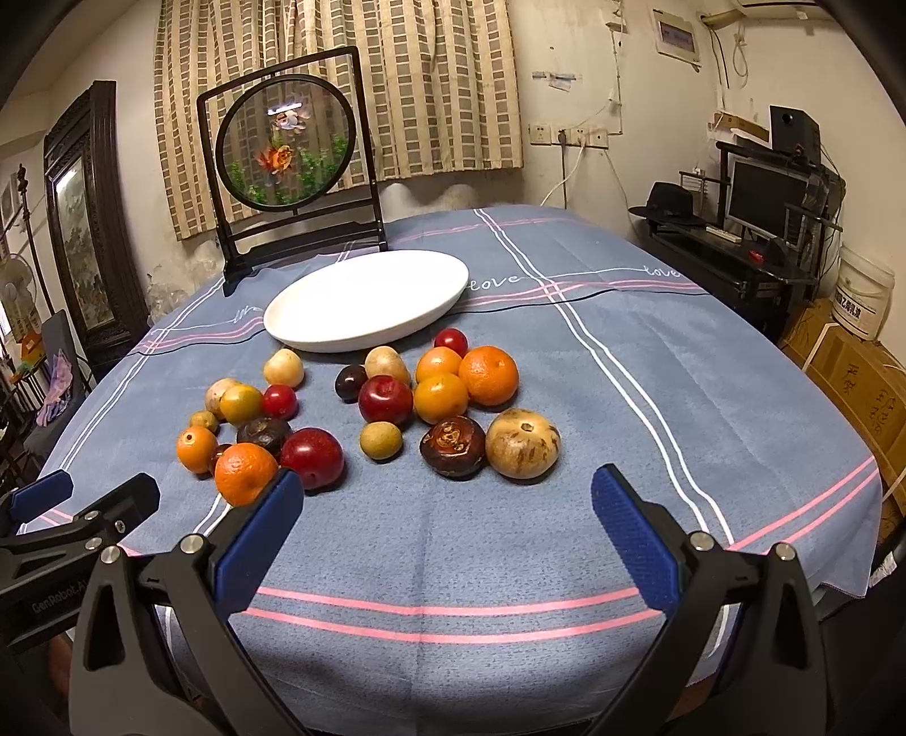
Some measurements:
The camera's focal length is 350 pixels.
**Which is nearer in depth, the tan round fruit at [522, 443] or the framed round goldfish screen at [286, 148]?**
the tan round fruit

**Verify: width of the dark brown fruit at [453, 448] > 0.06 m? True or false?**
false

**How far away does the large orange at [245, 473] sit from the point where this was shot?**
around 18 cm

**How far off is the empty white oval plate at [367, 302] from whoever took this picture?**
around 44 cm

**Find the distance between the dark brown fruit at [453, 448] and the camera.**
around 21 cm

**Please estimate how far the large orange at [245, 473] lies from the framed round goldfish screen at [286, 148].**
around 65 cm

